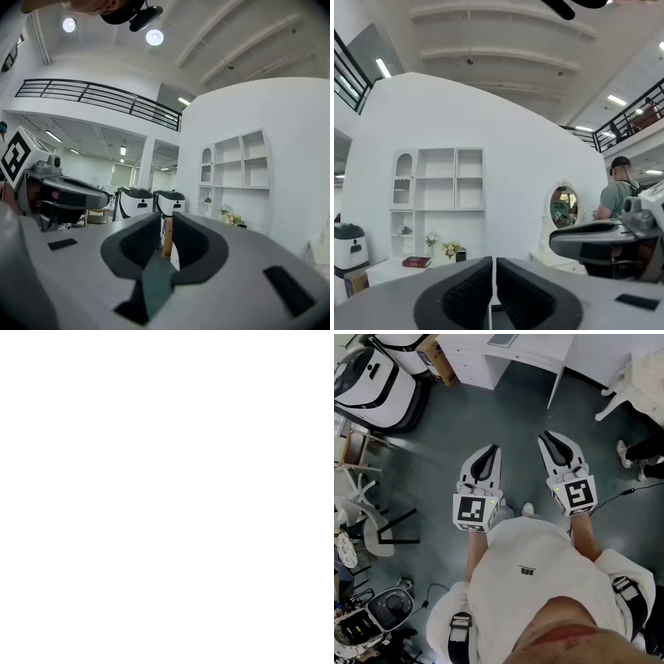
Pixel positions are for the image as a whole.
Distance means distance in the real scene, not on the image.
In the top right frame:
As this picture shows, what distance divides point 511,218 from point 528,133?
114.4cm

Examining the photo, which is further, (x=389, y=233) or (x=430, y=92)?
(x=430, y=92)

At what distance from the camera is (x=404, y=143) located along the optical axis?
1602 millimetres

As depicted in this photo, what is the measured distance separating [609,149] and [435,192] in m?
4.772

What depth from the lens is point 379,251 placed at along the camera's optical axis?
1094 mm

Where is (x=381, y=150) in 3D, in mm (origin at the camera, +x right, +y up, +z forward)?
(-1627, 272, 1541)

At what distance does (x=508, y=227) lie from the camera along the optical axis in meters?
1.404

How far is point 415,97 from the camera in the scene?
6.204 ft

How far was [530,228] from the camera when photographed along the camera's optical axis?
1.438m

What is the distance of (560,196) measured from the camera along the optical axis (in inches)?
63.83

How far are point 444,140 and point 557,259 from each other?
1840 mm

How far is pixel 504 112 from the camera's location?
6.373 ft

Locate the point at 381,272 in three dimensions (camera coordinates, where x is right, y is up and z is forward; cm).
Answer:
(-92.2, -78.6, 62.3)

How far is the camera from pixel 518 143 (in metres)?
1.787

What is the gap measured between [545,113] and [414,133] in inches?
187.63

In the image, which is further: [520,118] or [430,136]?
[520,118]

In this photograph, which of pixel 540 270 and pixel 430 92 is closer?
pixel 540 270
